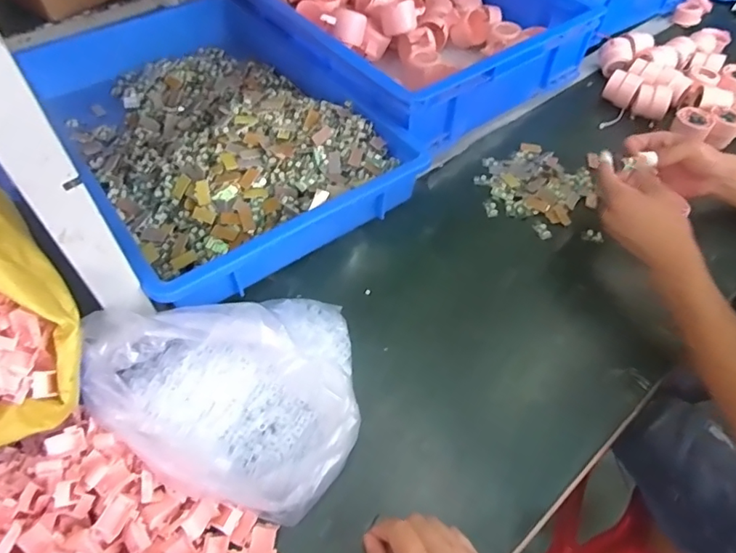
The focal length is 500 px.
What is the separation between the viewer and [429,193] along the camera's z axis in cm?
70.9

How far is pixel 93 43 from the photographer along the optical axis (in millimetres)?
849

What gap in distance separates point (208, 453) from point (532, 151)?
615 mm

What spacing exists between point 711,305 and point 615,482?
724 millimetres

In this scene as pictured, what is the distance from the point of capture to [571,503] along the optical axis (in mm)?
1063

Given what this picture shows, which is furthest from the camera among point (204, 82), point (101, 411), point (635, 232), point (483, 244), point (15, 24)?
point (15, 24)

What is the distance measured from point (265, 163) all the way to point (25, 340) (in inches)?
13.40

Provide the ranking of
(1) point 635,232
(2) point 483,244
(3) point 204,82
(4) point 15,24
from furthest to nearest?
(4) point 15,24 > (3) point 204,82 > (2) point 483,244 > (1) point 635,232

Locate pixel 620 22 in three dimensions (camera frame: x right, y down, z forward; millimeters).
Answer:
(512, -516, 999)

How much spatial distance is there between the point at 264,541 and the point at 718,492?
0.556m

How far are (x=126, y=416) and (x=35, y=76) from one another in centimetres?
61.8

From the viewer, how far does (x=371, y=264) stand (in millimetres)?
643

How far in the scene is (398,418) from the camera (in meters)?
0.534

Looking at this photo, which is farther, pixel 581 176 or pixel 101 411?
pixel 581 176

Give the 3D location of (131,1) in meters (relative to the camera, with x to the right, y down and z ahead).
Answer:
(-0.487, -0.566, 1.041)

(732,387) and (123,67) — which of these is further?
(123,67)

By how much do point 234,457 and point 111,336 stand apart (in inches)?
6.55

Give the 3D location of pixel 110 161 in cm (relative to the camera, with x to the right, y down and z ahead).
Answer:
(-35.8, -16.0, 70.7)

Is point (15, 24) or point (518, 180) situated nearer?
point (518, 180)

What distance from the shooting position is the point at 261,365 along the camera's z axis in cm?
53.2

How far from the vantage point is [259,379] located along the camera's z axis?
0.527 metres

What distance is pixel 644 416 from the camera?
0.711 m

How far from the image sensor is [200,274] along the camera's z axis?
52.3 cm
